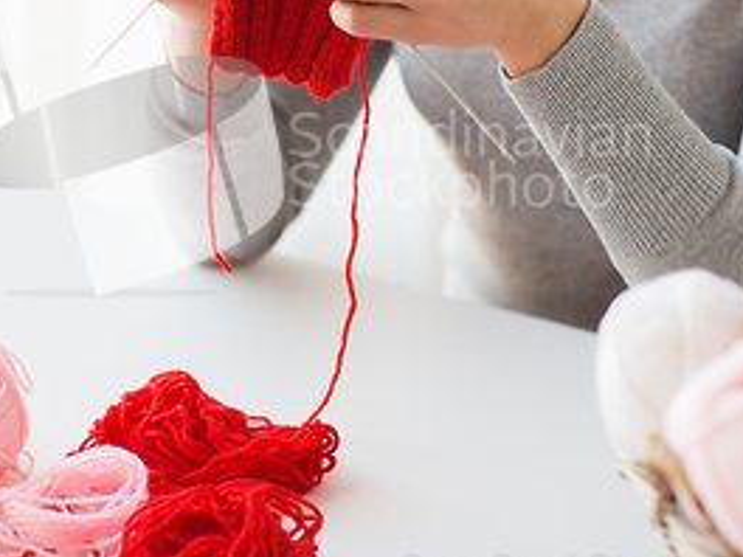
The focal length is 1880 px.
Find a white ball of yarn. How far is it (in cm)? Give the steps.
Location: (665, 347)
Edge pixels: (603, 423), (724, 279)
Size in pixels = sqrt((724 - 603)**2 + (423 - 279)**2) = 188 px
Actual size ~ 8.5 cm
Distance = focal length * actual size / size in pixels = 1880 * 8.5 / 188 = 85.0 cm
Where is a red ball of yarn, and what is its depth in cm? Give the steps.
Location: (212, 440)
Edge pixels: (99, 420), (333, 462)
Size in pixels = sqrt((333 - 99)**2 + (462 - 420)**2) = 238 px
Actual size ~ 14.4 cm
Distance = focal length * actual size / size in pixels = 1880 * 14.4 / 238 = 113.7 cm
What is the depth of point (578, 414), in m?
1.22
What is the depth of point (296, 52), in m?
1.25
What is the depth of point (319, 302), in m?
1.39
